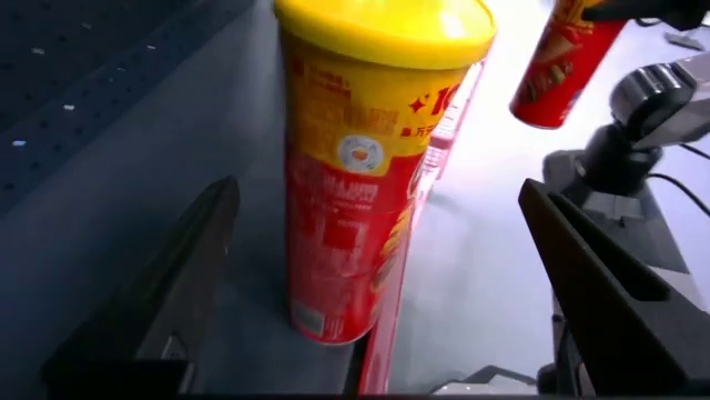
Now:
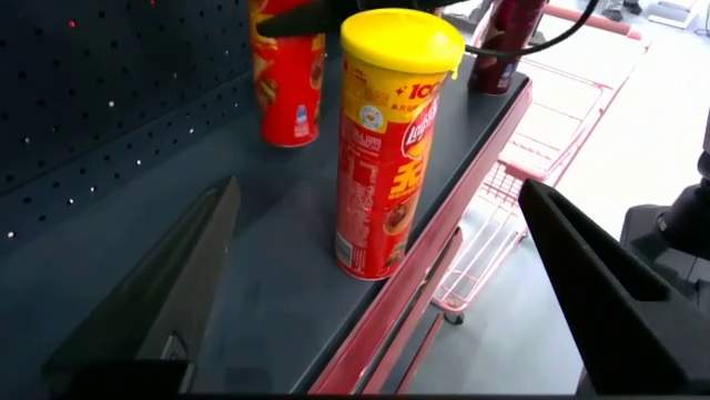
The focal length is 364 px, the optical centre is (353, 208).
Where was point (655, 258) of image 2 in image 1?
[583, 203]
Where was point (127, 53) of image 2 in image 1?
out of view
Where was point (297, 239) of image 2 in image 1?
[232, 314]
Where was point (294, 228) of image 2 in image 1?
[222, 298]
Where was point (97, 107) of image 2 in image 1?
out of view
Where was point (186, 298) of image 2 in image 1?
on the gripper
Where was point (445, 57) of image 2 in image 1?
[488, 34]
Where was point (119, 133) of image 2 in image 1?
out of view
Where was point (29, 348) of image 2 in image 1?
out of view
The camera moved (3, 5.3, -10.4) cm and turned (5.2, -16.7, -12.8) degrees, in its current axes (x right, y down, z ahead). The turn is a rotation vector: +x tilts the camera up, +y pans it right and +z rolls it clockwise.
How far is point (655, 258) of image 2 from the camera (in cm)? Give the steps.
Same point in image 1: (583, 203)
Lens distortion: small
Corrected for the turn = (583, 203) rotated by (-5.2, 16.7, 12.8) degrees = (764, 320)
Shift in x = 764 - 655 = 109 px
Pixels from centre = 764 - 353 = 411 px
Depth = (focal length * move right - pixels from centre * move ahead) / shift = (364 * 3 - 411 * (-10.4)) / 109 = (1092 - (-4274.4)) / 109 = 5366.4 / 109 = 49.2 cm
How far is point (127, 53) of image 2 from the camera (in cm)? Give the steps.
Same point in image 1: out of view, so can't triangulate
Estimated depth: about 34.7 cm
